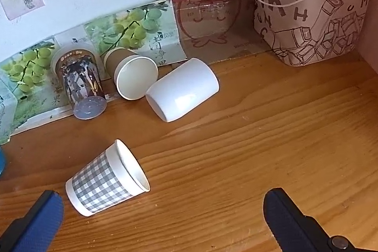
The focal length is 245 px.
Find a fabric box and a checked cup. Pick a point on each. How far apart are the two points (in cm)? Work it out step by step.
Fabric box: at (311, 19), depth ≈ 29.2 cm
Checked cup: at (105, 185), depth ≈ 25.0 cm
Gap across the image ≈ 35.6 cm
Depth gap = 29.2 − 25.0 = 4.2 cm
Distance = √(gap across the image² + depth gap²) = √(35.6² + 4.2²) = 35.8 cm
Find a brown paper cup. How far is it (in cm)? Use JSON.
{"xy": [130, 74], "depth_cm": 35.6}
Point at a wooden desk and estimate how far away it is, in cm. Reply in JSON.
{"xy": [240, 158], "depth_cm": 30.0}
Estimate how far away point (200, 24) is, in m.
0.430
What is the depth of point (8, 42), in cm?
35.7
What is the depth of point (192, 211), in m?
0.271
